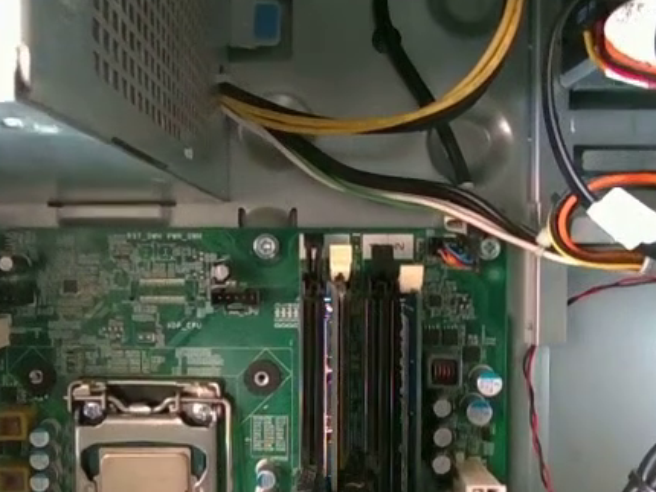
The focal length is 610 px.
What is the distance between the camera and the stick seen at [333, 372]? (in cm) Approx. 17.4 cm.
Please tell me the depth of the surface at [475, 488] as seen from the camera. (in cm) Approx. 17.8 cm.
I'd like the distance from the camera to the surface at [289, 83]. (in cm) Approx. 20.7 cm.
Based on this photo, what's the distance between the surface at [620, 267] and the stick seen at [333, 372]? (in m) Approx. 0.088 m.
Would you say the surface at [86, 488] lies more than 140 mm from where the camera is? Yes.
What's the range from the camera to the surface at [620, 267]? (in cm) Approx. 17.8 cm.
